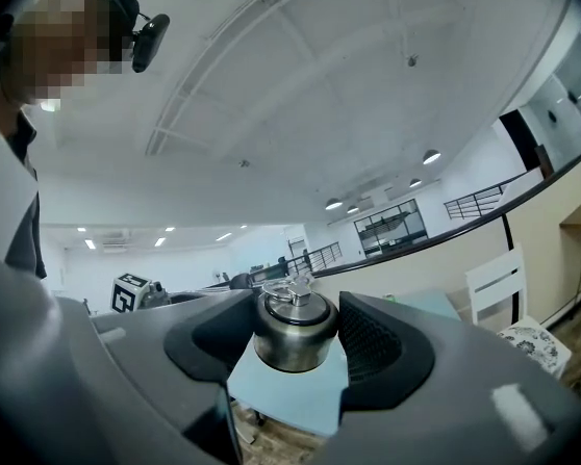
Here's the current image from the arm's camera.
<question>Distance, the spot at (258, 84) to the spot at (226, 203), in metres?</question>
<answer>2.388 m</answer>
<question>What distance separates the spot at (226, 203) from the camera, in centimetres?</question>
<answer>328.8 cm</answer>
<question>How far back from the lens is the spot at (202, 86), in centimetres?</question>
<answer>148.8 cm</answer>
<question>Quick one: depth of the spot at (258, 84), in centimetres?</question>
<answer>175.2 cm</answer>
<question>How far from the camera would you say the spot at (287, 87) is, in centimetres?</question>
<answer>190.1 cm</answer>
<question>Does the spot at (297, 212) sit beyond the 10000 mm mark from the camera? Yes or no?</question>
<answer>No</answer>
